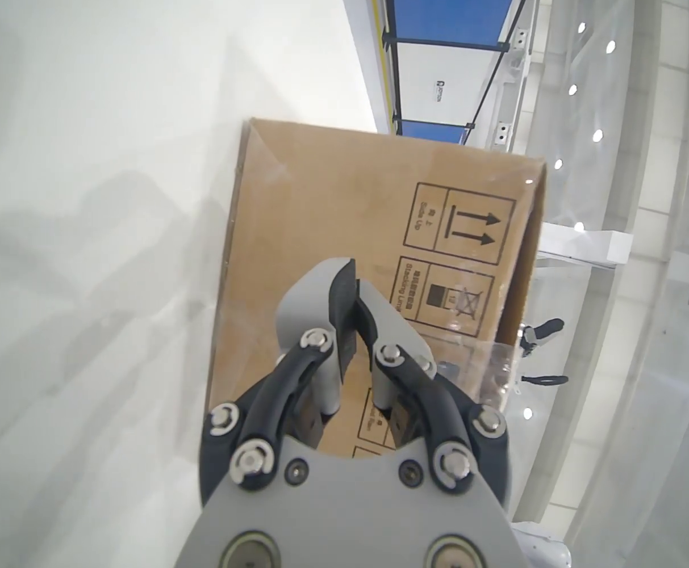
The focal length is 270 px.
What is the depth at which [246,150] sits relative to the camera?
14.8 cm

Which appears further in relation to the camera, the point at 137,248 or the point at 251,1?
the point at 251,1

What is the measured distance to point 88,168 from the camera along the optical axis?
88 millimetres

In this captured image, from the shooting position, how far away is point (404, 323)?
0.101 m

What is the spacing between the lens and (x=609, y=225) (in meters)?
4.111

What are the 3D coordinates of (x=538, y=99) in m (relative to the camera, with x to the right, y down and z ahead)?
(3.794, -3.651, 4.916)

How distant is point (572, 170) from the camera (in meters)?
4.828

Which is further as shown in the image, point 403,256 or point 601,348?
point 601,348

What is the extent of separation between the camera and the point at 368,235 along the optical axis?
135 mm

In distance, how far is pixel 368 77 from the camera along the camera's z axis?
7.674 feet

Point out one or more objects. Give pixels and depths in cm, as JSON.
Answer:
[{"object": "box", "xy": [380, 208], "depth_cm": 13.2}]

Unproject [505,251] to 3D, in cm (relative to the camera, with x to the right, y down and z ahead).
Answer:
(7.5, -1.5, 12.2)

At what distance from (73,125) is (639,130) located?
20.724ft

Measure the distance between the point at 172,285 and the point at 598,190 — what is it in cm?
633.3

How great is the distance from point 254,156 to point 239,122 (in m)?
0.023

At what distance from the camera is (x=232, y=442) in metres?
0.068

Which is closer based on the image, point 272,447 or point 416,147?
point 272,447

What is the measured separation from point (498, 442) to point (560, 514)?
6738 millimetres
